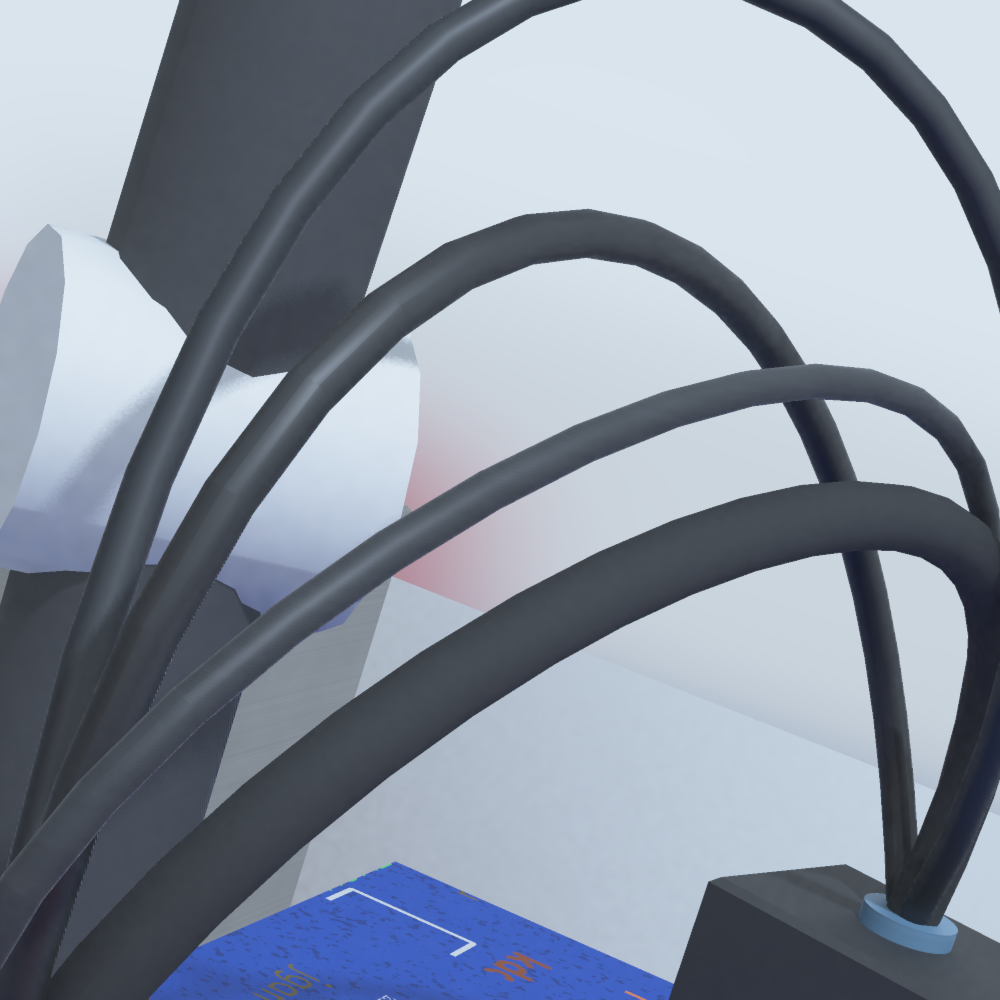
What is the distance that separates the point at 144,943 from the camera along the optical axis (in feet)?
1.20

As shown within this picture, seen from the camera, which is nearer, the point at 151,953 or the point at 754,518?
the point at 151,953

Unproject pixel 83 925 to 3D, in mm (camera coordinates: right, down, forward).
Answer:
(-90, 92, 521)

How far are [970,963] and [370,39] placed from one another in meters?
0.27

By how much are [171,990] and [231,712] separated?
217mm

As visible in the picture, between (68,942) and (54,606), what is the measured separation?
0.07m

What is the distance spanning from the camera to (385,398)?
515 millimetres

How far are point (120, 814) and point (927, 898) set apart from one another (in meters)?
0.20

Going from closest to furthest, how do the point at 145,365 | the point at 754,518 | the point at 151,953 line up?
the point at 151,953, the point at 754,518, the point at 145,365

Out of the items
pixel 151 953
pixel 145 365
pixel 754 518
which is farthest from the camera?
pixel 145 365

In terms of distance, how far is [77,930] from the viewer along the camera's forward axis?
0.52 meters

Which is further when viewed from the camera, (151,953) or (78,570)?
(78,570)

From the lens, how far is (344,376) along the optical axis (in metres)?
0.37

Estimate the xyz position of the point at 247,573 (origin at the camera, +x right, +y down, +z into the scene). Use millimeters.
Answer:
(-54, 16, 513)

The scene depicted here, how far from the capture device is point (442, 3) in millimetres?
496

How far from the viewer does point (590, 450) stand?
1.242 ft

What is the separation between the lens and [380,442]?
1.675 ft

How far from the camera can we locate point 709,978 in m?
0.60

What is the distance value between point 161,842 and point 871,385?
0.19 meters

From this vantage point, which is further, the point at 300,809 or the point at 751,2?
the point at 751,2

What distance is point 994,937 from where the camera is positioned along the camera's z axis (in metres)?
3.82

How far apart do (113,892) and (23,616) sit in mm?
63

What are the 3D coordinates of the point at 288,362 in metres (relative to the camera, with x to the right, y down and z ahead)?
(-0.044, -0.029, 0.505)
